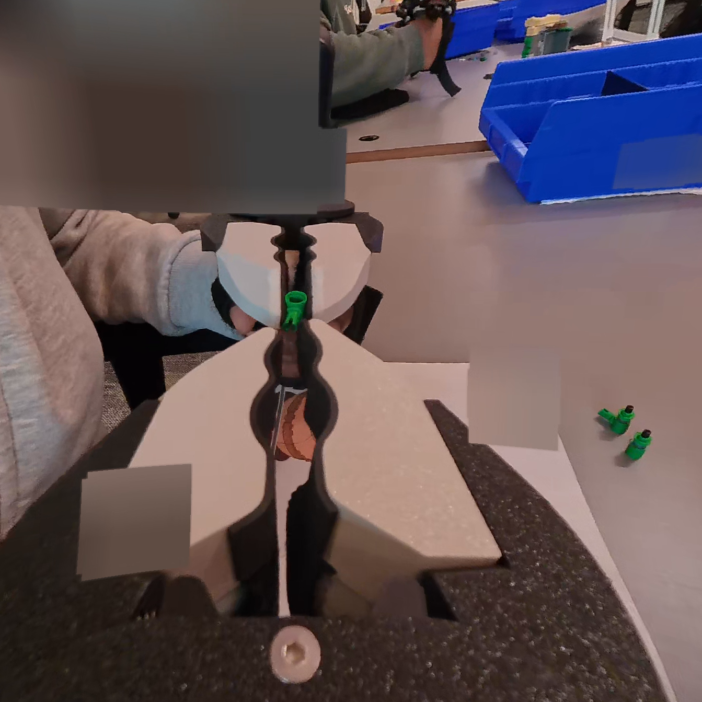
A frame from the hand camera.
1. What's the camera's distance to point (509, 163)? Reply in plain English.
From the lens, point (509, 163) is about 517 mm away.
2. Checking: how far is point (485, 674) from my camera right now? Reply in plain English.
The range from the camera to point (485, 674) is 49 mm.
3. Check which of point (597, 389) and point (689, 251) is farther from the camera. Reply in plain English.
Depth comparison of point (597, 389) and point (689, 251): the farther is point (689, 251).
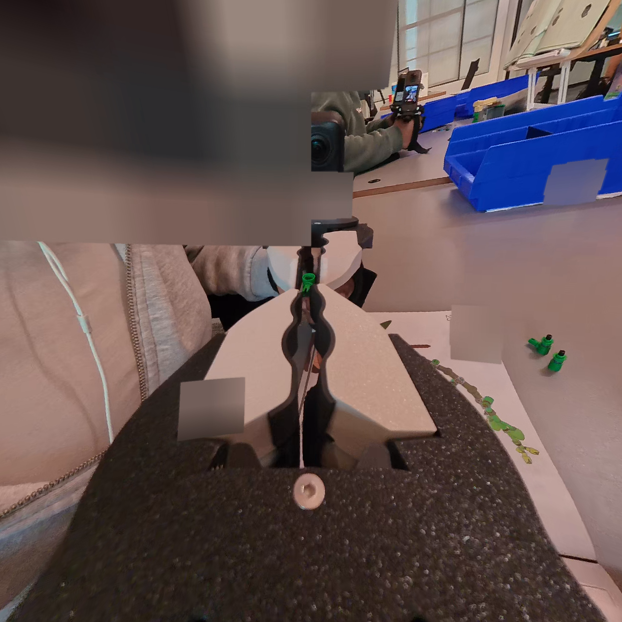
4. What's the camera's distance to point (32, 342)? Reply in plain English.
From the lens, point (32, 342) is about 162 mm away.
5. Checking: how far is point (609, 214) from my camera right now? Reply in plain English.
The range from the camera to point (609, 214) is 365 mm.
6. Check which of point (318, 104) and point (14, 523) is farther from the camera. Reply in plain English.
Depth comparison of point (318, 104) and point (14, 523): the farther is point (318, 104).
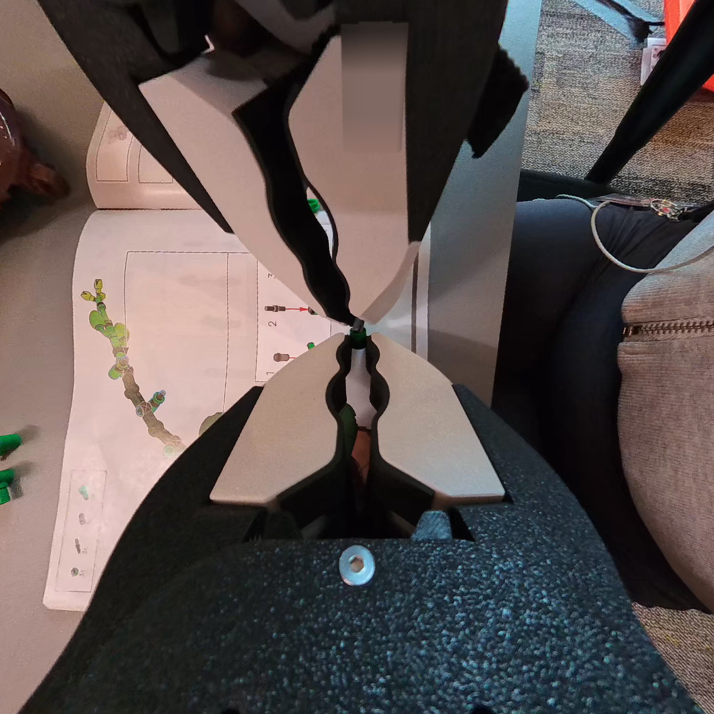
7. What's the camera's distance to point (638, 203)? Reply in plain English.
From the lens, point (638, 203) is about 278 mm away.
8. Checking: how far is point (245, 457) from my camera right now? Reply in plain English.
The range from the camera to point (245, 457) is 73 mm.
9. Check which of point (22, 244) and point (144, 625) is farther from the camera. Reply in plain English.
Depth comparison of point (22, 244) and point (144, 625): the farther is point (22, 244).
